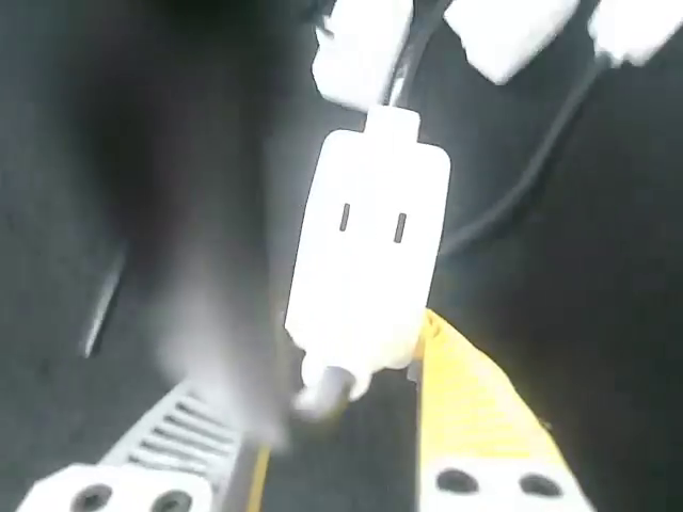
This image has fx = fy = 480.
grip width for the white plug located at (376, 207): 0.031 m
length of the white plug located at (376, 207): 0.062 m
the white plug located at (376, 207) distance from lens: 0.112 m
